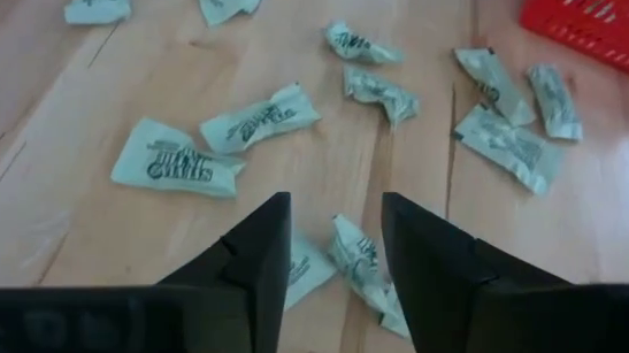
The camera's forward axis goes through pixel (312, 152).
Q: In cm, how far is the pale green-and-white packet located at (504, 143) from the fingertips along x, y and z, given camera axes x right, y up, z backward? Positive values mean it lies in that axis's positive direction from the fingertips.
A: (10.4, 2.2, -10.9)
